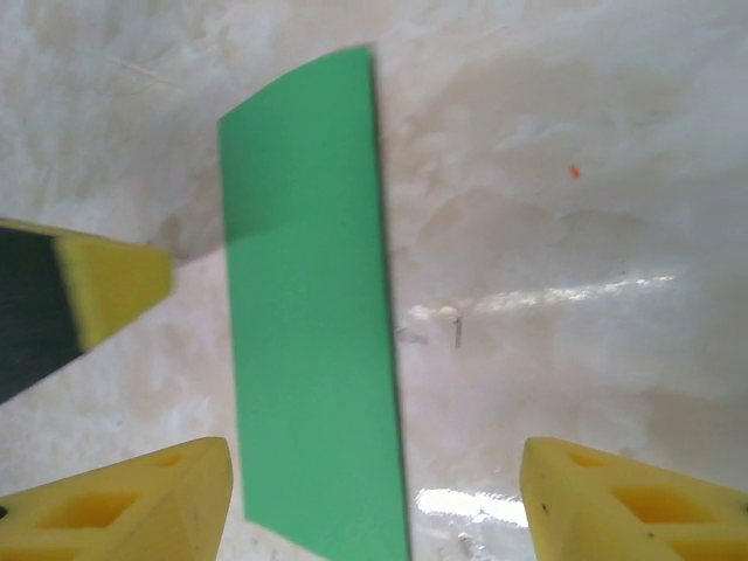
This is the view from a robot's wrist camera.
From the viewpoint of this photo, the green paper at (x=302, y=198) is 18.8 cm away.
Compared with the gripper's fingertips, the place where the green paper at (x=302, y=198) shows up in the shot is higher.
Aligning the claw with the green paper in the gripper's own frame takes 3.0 cm to the left and 2.3 cm up.
